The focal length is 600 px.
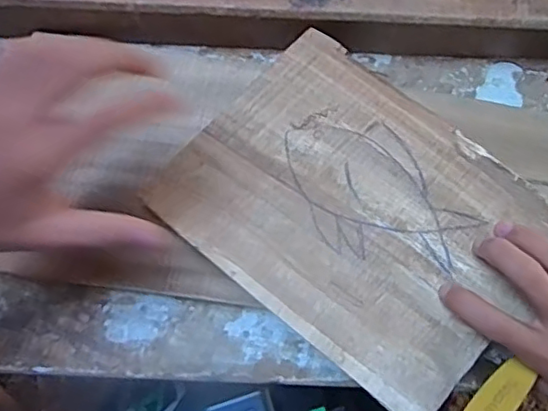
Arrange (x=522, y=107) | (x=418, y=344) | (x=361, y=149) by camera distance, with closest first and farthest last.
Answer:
1. (x=418, y=344)
2. (x=361, y=149)
3. (x=522, y=107)

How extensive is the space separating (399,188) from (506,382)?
0.126 metres

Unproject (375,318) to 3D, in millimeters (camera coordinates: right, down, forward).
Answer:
(58, 64, 334)

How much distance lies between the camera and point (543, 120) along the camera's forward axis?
40.3 centimetres

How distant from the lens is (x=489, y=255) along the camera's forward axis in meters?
0.315

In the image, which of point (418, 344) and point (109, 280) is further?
point (109, 280)

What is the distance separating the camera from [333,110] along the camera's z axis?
0.379 meters

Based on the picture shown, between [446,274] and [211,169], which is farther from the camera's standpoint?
[211,169]

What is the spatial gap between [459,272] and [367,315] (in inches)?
2.31

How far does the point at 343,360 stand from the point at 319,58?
19.3cm

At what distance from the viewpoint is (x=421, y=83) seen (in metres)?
0.424

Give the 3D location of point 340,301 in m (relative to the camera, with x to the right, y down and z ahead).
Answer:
(0.038, 0.055, 0.340)

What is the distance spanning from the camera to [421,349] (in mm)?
324

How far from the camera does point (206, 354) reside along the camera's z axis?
1.278ft

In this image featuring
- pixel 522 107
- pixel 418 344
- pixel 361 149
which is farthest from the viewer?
pixel 522 107

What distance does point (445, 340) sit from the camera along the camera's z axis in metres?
0.324

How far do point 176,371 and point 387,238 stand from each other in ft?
0.526

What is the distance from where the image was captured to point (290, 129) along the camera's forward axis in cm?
37.9

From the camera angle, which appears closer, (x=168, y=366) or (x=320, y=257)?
(x=320, y=257)

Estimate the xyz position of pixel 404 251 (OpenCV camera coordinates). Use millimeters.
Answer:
(77, 27, 344)

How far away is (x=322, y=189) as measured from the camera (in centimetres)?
36.3

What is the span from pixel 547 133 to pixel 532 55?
0.062m

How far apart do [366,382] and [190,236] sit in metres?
0.134
